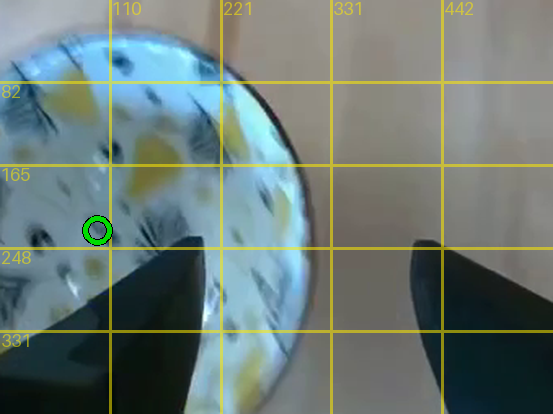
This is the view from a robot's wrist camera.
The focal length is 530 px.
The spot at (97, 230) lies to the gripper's left.
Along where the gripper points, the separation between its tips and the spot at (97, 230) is 68 mm.
